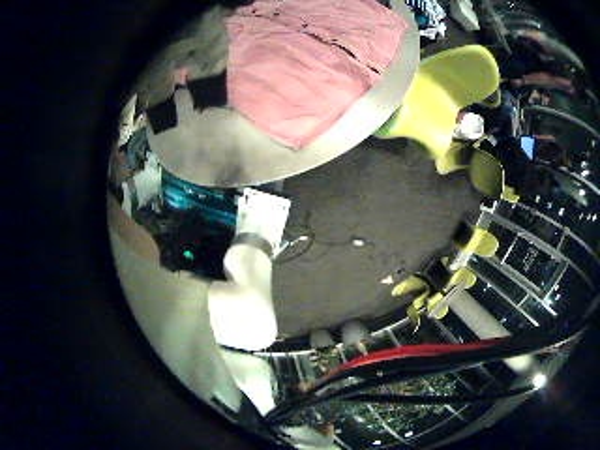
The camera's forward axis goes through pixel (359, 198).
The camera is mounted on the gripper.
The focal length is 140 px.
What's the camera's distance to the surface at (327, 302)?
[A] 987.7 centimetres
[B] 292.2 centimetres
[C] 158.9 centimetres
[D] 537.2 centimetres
C
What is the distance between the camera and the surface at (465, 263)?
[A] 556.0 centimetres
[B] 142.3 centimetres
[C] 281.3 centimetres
C
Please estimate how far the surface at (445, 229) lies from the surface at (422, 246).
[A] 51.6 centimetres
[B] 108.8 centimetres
A
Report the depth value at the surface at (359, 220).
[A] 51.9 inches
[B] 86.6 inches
A
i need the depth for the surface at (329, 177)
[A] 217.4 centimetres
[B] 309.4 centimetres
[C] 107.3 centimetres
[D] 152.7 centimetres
C
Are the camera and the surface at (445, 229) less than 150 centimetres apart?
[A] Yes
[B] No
B
